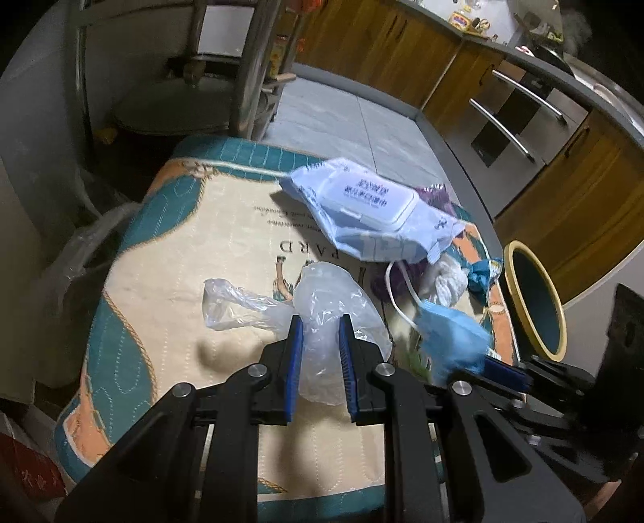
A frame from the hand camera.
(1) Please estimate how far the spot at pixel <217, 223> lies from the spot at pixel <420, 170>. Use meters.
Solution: 1.007 metres
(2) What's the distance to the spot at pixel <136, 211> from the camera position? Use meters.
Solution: 0.204 metres
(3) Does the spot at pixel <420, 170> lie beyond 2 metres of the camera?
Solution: no
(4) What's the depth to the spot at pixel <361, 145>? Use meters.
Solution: 0.915 metres
